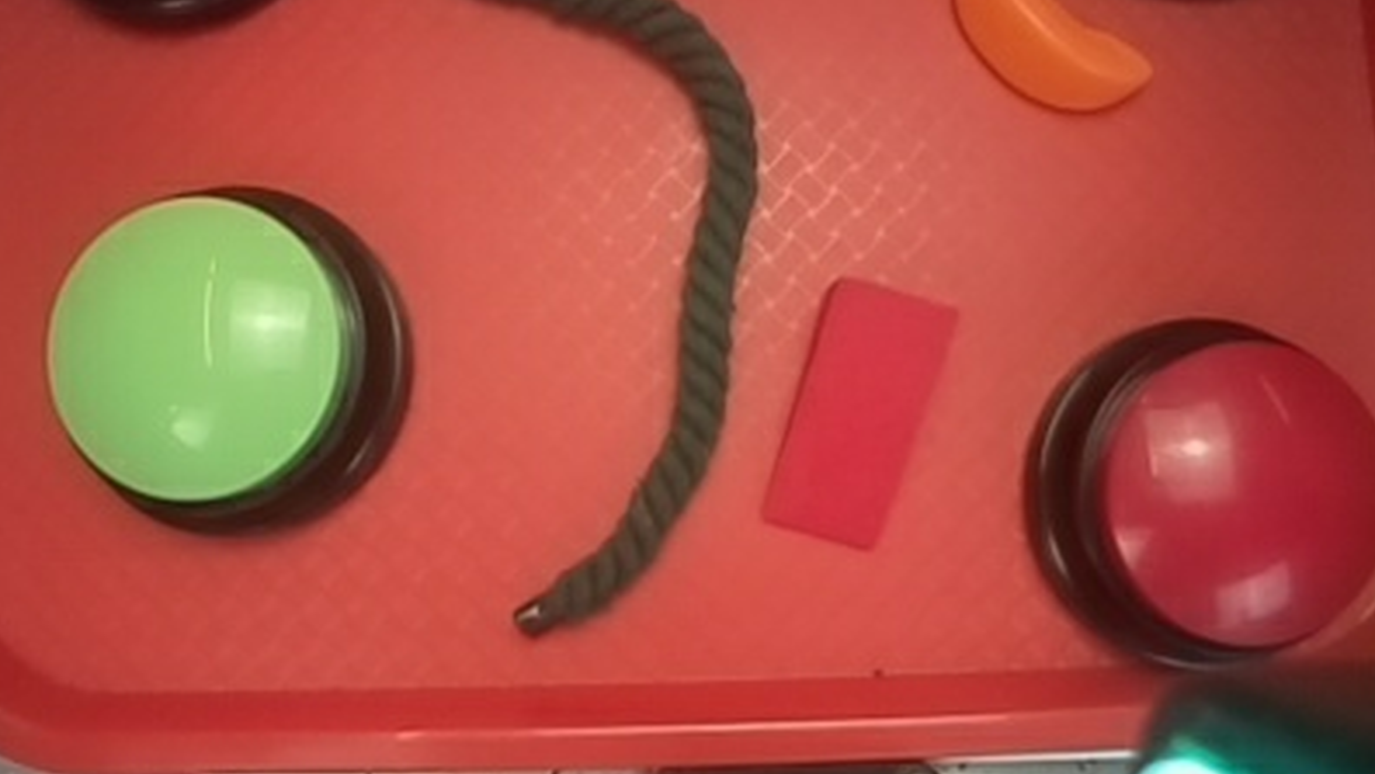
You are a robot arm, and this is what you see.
I need the width of the green button @ (206, 352).
1) 3.5 centimeters 2) 1.8 centimeters 3) 6.9 centimeters
Answer: 3) 6.9 centimeters
What does the red wedge @ (859, 411) measure across?
1) 6.3 centimeters 2) 3.1 centimeters
Answer: 2) 3.1 centimeters
What's the length of the vector from the orange crescent @ (1039, 26) to the green button @ (206, 352)?
1) 11.1 centimeters 2) 5.8 centimeters 3) 21.5 centimeters 4) 3.0 centimeters
Answer: 3) 21.5 centimeters
Work out how long the red wedge @ (859, 411) is.
1) 3.0 centimeters 2) 6.3 centimeters
Answer: 2) 6.3 centimeters
